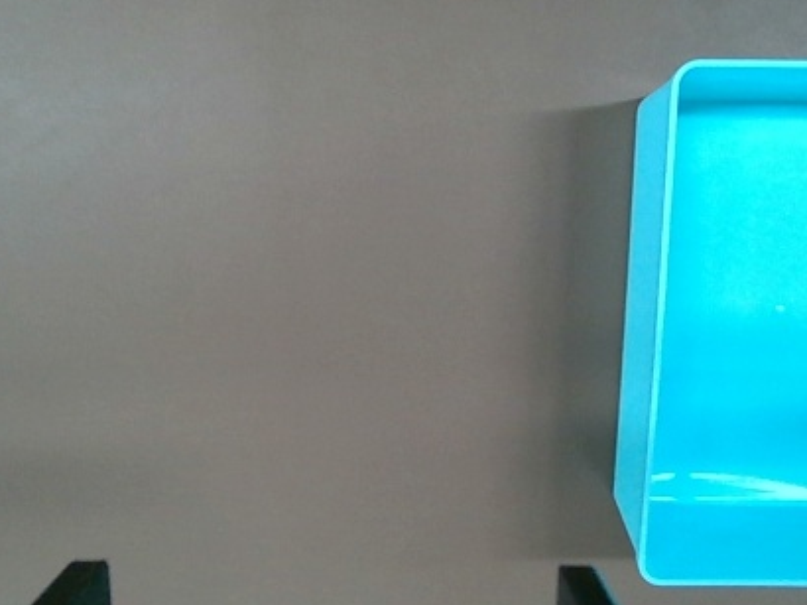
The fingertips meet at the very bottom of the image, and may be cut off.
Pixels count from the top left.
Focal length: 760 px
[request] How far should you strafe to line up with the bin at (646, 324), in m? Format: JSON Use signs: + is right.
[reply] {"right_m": 0.178}
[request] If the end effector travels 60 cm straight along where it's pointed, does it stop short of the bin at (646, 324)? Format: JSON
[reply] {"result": false}
